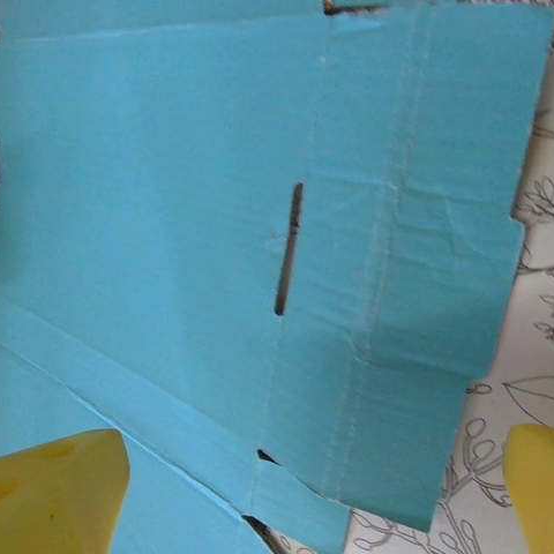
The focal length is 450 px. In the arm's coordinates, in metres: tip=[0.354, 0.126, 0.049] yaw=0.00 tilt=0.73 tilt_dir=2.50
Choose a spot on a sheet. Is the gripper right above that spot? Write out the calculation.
Sheet: at (170, 196)
Spot straight below the gripper: (392, 402)
Gap right in the image: about -0.086 m
Gap up in the image: about 0.064 m
Image right, in the arm's axes = (cos(yaw), sin(yaw)) = (cos(0.00), sin(0.00)) = (1.000, 0.000)
Image up, in the arm's axes = (-sin(yaw), cos(yaw)) = (0.000, 1.000)
Move = gap right * image right + gap up * image up = -0.086 * (1.000, 0.000) + 0.064 * (0.000, 1.000) = (-0.086, 0.064) m
Target = tip + move = (0.354, 0.126) + (-0.086, 0.064) = (0.268, 0.190) m
Distance to move = sqrt((-0.086)^2 + 0.064^2) = 0.107 m
Lined up (within 0.02 m)? 0.107 >= 0.02, so no
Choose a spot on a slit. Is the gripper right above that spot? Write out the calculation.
Slit: at (290, 248)
Spot straight below the gripper: (392, 402)
Gap right in the image: about -0.033 m
Gap up in the image: about 0.043 m
Image right, in the arm's axes = (cos(yaw), sin(yaw)) = (cos(0.00), sin(0.00)) = (1.000, 0.000)
Image up, in the arm's axes = (-sin(yaw), cos(yaw)) = (0.000, 1.000)
Move = gap right * image right + gap up * image up = -0.033 * (1.000, 0.000) + 0.043 * (0.000, 1.000) = (-0.033, 0.043) m
Target = tip + move = (0.354, 0.126) + (-0.033, 0.043) = (0.321, 0.169) m
Distance to move = sqrt((-0.033)^2 + 0.043^2) = 0.054 m
Lined up (within 0.02 m)? 0.054 >= 0.02, so no
